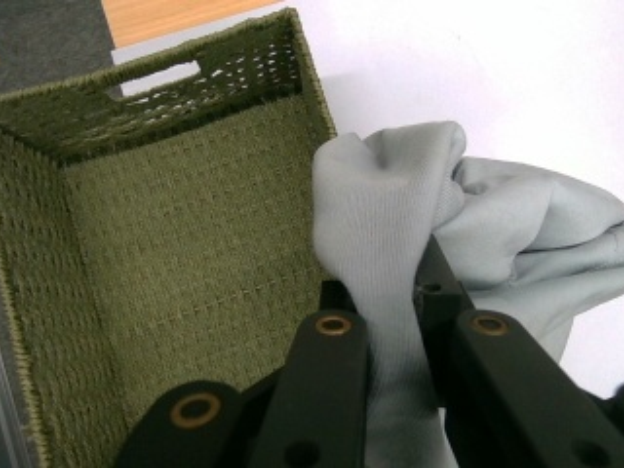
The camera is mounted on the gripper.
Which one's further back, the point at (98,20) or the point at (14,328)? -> The point at (98,20).
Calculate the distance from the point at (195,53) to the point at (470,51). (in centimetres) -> 28.4 centimetres.
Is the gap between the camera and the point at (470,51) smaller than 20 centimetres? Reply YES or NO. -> NO.
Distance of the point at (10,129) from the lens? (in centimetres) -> 36.0 centimetres.
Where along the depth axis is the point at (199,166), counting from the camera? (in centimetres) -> 42.7 centimetres.
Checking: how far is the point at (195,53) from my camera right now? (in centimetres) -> 33.8 centimetres.
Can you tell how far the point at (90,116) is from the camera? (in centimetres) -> 37.7 centimetres.
